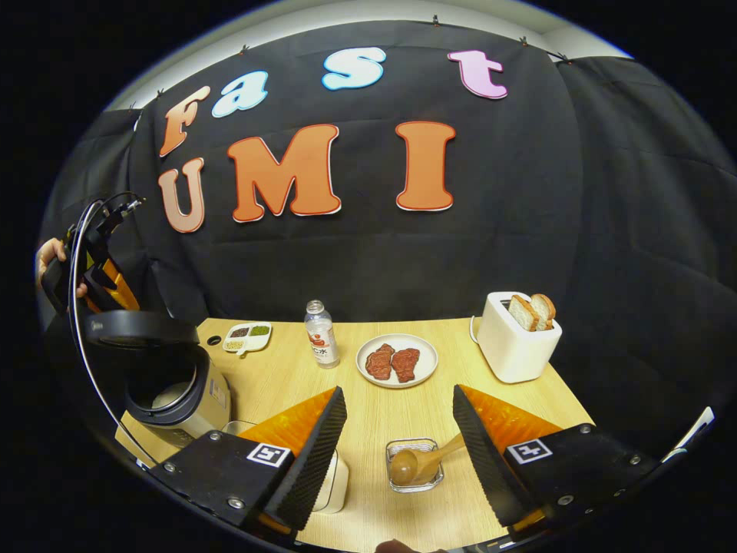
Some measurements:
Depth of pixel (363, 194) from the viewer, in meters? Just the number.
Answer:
0.667
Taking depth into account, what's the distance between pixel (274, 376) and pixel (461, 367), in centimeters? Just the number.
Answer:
48.3
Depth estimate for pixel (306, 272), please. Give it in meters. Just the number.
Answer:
0.783
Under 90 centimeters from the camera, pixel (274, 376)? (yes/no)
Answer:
yes
